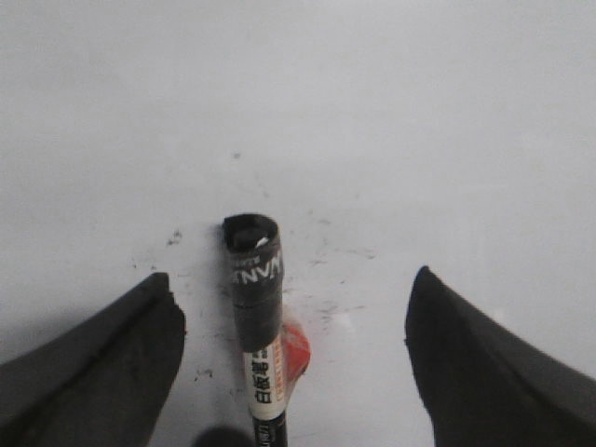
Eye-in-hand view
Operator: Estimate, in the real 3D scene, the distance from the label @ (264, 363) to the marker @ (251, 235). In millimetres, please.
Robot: About 54 millimetres apart.
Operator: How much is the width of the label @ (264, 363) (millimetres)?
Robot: Maybe 16 millimetres.
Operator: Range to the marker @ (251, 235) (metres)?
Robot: Estimated at 0.160 metres.
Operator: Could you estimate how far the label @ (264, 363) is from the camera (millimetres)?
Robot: Depth: 178 millimetres.
